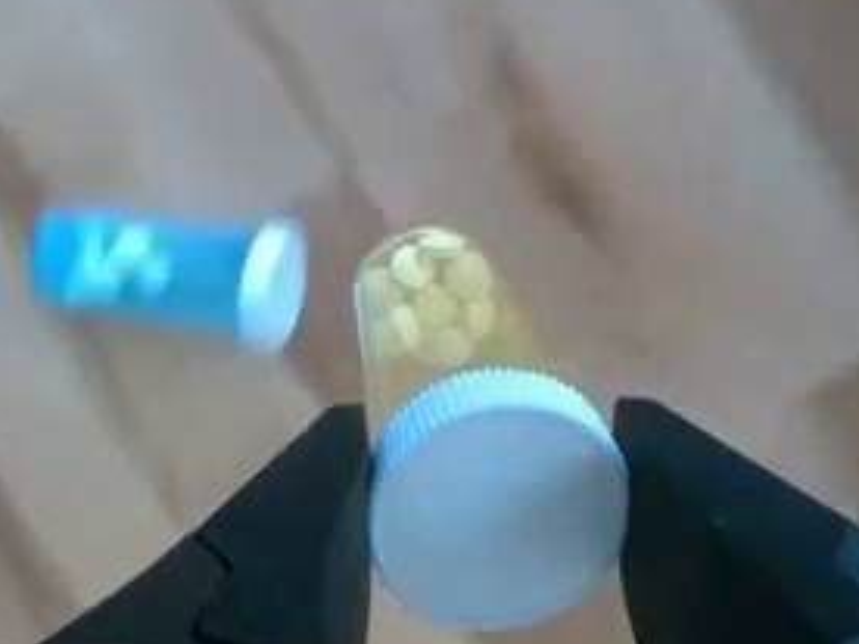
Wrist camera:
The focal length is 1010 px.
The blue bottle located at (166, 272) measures 27 mm across.
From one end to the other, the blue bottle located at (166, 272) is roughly 70 mm.
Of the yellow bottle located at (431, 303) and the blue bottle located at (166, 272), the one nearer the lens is the yellow bottle.
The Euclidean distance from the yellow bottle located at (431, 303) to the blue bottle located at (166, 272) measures 103 mm.
